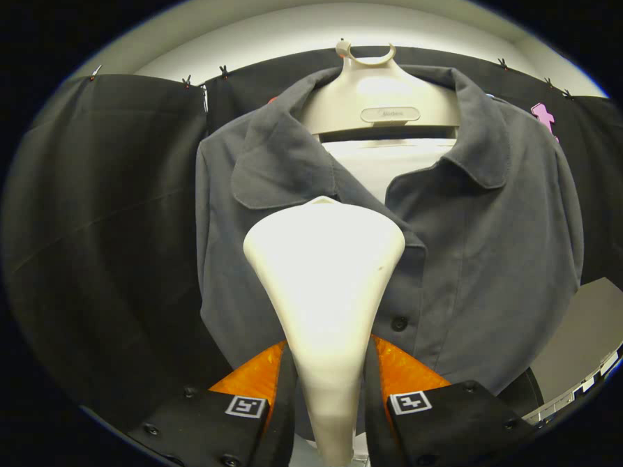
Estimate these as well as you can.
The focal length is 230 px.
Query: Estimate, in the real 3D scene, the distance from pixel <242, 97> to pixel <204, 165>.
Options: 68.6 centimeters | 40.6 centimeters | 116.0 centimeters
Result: 68.6 centimeters
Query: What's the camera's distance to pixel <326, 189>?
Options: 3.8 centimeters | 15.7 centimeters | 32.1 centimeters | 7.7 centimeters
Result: 15.7 centimeters
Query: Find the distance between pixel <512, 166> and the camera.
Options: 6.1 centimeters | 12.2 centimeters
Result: 12.2 centimeters
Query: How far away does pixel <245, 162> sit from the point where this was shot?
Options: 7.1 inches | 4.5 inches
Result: 7.1 inches
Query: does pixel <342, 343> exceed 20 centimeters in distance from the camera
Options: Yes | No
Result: No
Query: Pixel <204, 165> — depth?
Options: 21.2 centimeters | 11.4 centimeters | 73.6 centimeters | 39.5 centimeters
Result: 21.2 centimeters
